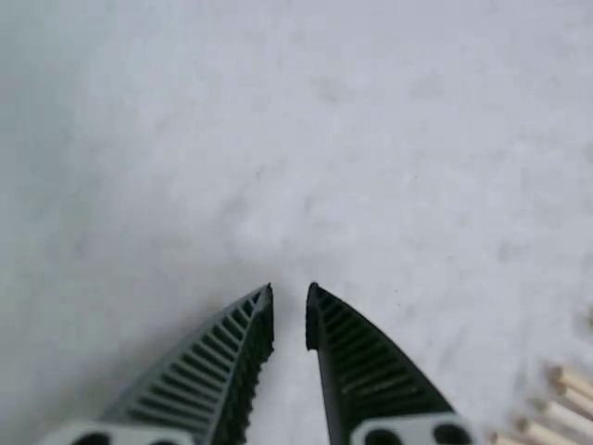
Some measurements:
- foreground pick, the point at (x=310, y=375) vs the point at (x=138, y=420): point at (x=138, y=420)
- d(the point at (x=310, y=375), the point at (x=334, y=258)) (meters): 0.039
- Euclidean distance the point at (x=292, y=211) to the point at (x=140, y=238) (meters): 0.051
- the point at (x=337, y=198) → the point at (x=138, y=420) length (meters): 0.095
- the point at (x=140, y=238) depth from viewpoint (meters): 0.137
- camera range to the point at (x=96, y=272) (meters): 0.132
